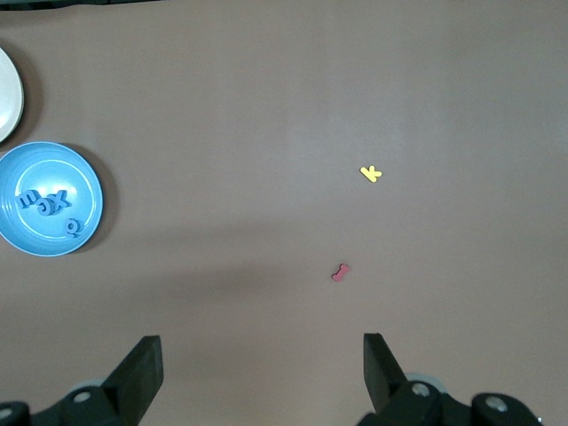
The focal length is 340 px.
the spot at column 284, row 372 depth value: 63cm
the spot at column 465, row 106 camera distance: 59cm
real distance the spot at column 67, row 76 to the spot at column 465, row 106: 69cm
